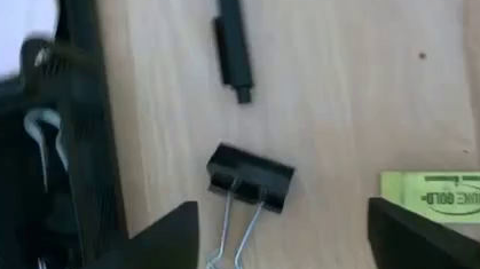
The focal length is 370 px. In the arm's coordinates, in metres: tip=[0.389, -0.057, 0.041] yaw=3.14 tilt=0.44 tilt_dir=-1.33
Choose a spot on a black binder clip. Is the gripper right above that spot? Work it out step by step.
Black binder clip: pixel (249, 180)
Going straight down, the gripper lands at: (283, 201)
Gap right in the image ≈ -0.013 m
Gap up in the image ≈ 0.008 m
Image right, in the arm's axes = (cos(yaw), sin(yaw)) = (cos(3.14), sin(3.14)) = (-1.000, 0.002)
Image up, in the arm's axes = (-sin(yaw), cos(yaw)) = (-0.002, -1.000)
Move = gap right * image right + gap up * image up = -0.013 * (-1.000, 0.002) + 0.008 * (-0.002, -1.000) = (0.013, -0.008) m
Goal = tip + move = (0.389, -0.057) + (0.013, -0.008) = (0.402, -0.065) m
Distance to move = sqrt(0.013^2 + (-0.008)^2) = 0.015 m
Lined up (within 0.02 m)? 0.015 < 0.02, so yes
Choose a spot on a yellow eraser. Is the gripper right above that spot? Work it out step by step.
Yellow eraser: pixel (451, 197)
Going straight down, the gripper lands at: (283, 201)
Gap right in the image ≈ 0.063 m
Gap up in the image ≈ 0.002 m
Image right, in the arm's axes = (cos(yaw), sin(yaw)) = (cos(3.14), sin(3.14)) = (-1.000, 0.002)
Image up, in the arm's axes = (-sin(yaw), cos(yaw)) = (-0.002, -1.000)
Move = gap right * image right + gap up * image up = 0.063 * (-1.000, 0.002) + 0.002 * (-0.002, -1.000) = (-0.063, -0.002) m
Goal = tip + move = (0.389, -0.057) + (-0.063, -0.002) = (0.326, -0.059) m
Distance to move = sqrt((-0.063)^2 + (-0.002)^2) = 0.063 m
Lined up (within 0.02 m)? 0.063 >= 0.02, so no
